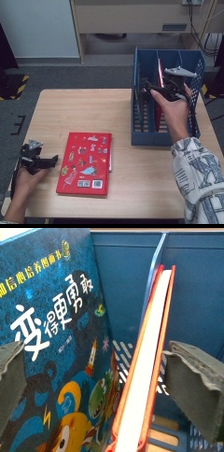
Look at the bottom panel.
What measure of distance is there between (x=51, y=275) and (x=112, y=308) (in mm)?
112

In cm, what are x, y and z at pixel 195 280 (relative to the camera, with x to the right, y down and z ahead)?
(7.8, -5.6, 20.7)

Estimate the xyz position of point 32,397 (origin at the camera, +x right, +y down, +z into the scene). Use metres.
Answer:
(-0.057, 0.041, 0.138)

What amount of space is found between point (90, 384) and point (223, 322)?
0.151 metres

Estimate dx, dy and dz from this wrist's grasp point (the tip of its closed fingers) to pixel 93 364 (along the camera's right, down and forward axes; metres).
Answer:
(-0.011, 0.022, 0.118)

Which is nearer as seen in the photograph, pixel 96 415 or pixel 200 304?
pixel 200 304

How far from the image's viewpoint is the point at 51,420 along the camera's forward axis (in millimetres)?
163

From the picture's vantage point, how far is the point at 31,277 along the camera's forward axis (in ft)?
0.422

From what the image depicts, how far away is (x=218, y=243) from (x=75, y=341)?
14.7 centimetres

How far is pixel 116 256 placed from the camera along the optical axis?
0.694 ft

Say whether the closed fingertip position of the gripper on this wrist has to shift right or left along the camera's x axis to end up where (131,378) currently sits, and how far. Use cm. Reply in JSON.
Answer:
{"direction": "right", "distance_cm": 1.8}

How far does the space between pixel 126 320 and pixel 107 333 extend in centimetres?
2.8

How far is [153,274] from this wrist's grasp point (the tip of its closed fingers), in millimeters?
68

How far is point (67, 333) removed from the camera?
0.175 m

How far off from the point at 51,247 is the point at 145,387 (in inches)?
4.83

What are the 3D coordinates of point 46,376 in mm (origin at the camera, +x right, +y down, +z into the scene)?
(-51, 28, 151)

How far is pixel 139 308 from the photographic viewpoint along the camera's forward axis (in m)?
0.242

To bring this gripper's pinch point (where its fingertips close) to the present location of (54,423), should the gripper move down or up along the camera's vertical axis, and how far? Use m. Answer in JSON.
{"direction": "down", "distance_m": 0.065}

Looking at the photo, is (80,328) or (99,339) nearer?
(80,328)

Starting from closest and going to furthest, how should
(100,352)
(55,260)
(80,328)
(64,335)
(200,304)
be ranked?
(55,260)
(64,335)
(80,328)
(200,304)
(100,352)

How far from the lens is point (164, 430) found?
1.083ft

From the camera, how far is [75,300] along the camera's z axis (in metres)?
0.184

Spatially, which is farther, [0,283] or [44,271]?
[44,271]

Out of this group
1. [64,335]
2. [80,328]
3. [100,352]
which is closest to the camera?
[64,335]

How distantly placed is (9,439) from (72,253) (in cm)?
15.2

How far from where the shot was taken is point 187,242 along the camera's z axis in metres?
0.189

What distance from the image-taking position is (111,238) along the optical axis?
0.202 m
